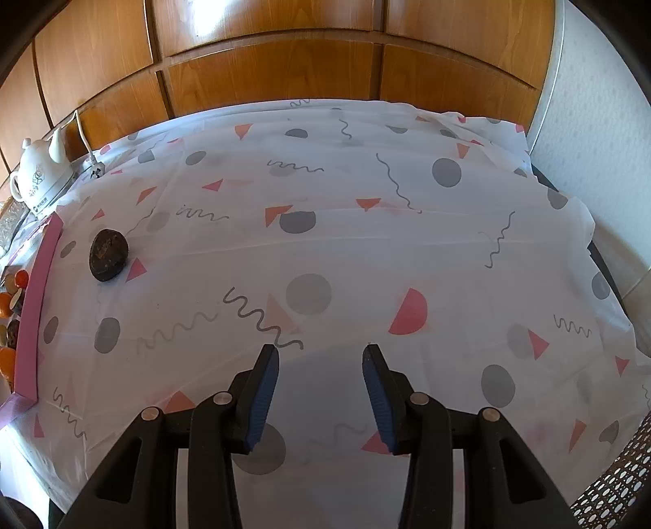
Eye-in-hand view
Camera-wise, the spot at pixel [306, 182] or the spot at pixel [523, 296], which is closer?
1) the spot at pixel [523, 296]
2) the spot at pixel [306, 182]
1)
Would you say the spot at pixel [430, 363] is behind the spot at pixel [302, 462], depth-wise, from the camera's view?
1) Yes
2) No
1)
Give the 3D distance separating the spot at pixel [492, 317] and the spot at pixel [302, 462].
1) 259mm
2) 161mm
2)
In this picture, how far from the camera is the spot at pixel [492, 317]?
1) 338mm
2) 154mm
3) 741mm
2)
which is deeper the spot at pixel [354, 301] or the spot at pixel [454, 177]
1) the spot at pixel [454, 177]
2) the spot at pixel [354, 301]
1)
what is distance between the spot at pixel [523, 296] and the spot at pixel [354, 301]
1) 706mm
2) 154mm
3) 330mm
2)
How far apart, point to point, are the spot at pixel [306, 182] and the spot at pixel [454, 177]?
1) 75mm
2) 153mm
2)
